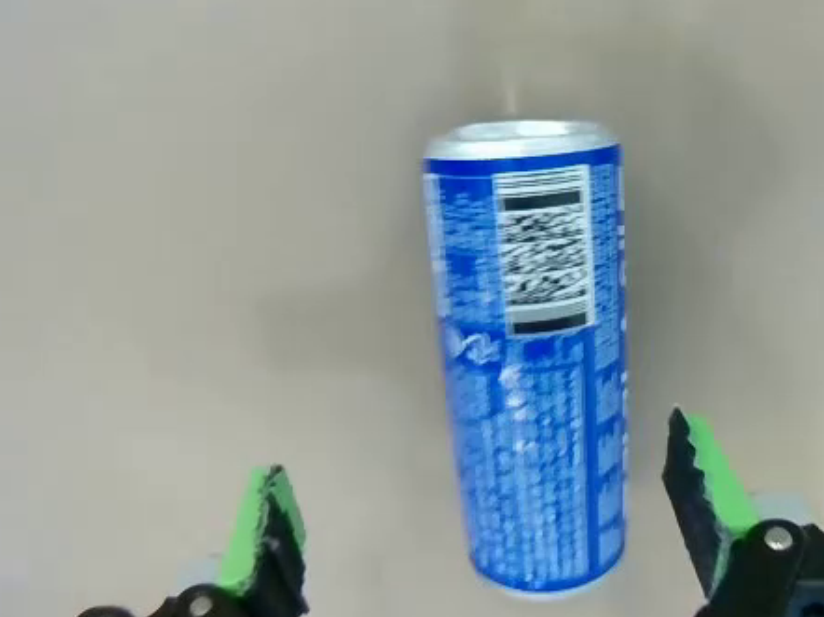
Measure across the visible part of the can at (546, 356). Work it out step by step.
Real span ≈ 4.8 cm
Endpoints: (445, 362), (625, 353)
Span in the image = √((625 - 445)² + (362 - 353)²) = 180 px
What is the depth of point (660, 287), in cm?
21.8
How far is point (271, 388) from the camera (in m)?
0.23
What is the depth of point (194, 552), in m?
0.25
